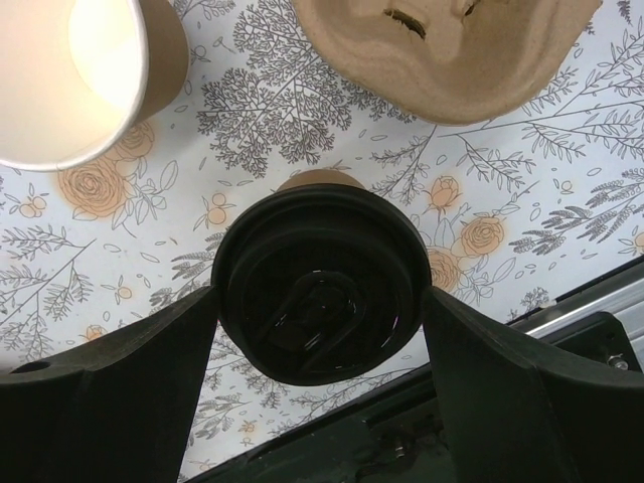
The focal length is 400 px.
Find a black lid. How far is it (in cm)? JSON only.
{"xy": [320, 271], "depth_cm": 14.6}
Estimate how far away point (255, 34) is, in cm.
20.5
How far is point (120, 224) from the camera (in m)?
0.249
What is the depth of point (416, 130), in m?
0.224
